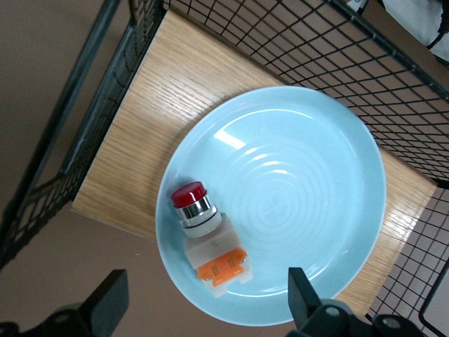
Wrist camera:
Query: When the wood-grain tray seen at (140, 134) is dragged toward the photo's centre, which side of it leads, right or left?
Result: right
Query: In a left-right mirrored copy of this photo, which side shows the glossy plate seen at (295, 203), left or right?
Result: left
